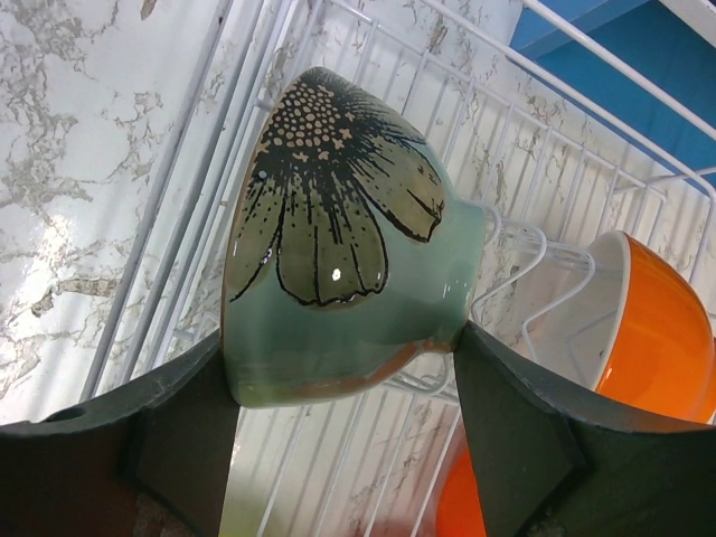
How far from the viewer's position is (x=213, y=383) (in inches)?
4.34

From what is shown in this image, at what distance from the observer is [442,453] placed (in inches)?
10.80

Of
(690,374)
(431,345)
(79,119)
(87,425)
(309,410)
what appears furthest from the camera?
(309,410)

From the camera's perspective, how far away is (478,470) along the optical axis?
0.395 ft

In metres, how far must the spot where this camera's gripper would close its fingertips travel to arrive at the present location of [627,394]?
0.107

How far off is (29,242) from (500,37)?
27.7cm

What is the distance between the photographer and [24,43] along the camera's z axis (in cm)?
18.6

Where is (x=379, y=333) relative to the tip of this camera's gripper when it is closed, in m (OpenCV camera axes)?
(0.008, -0.004, -0.034)

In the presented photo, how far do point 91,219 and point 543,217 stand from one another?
261 mm

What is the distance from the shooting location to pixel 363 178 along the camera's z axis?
11.2cm

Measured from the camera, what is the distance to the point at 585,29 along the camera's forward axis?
222 mm

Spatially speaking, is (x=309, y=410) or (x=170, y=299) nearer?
(x=170, y=299)

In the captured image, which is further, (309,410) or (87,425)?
(309,410)

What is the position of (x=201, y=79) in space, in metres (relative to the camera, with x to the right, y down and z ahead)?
(-0.075, -0.092, 0.211)

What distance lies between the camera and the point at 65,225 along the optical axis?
0.644 ft

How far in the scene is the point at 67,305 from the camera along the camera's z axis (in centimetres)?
19.9

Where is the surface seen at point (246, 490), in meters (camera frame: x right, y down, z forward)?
(-0.059, 0.120, 0.235)

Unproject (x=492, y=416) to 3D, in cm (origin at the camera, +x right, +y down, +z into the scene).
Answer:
(3.4, 3.6, 10.7)

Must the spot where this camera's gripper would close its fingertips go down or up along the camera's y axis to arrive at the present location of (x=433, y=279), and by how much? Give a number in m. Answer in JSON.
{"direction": "up", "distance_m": 0.018}

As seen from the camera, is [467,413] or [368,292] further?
[467,413]

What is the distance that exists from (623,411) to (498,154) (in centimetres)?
22.2

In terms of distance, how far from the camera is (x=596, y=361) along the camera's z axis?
6.46 inches

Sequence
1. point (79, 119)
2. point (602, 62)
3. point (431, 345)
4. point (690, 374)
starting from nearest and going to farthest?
point (431, 345) < point (690, 374) < point (79, 119) < point (602, 62)

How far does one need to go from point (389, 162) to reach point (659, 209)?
0.991 ft

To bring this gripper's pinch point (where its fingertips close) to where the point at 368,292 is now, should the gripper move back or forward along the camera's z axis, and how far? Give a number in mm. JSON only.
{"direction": "back", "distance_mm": 39}

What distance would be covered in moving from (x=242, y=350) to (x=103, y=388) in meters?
0.140

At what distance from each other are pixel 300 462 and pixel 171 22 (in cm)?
23.5
